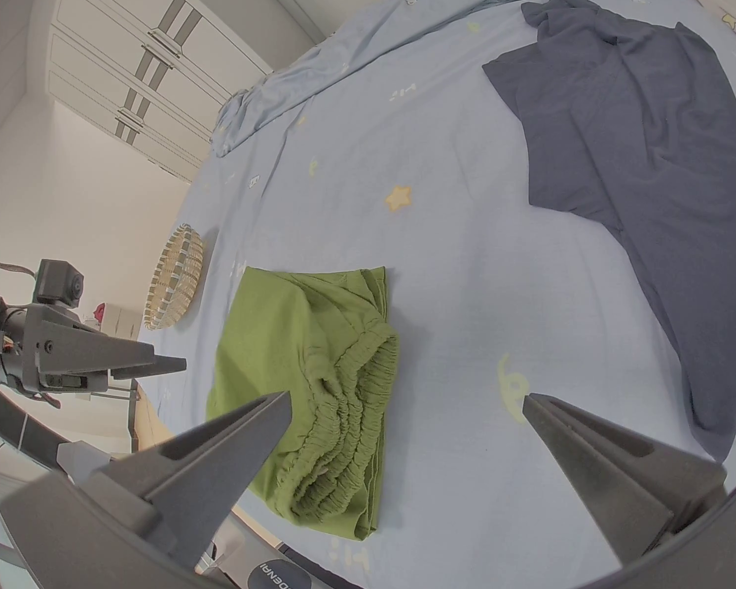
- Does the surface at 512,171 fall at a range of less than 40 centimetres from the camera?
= Yes
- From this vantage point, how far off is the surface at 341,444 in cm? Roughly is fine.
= 20
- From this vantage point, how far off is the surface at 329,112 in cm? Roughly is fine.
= 47
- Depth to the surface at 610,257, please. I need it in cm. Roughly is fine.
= 14
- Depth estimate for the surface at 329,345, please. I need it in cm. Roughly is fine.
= 23
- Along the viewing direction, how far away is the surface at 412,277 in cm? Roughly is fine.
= 25
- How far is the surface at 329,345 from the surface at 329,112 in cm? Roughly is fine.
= 50
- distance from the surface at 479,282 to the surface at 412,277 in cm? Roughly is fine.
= 7
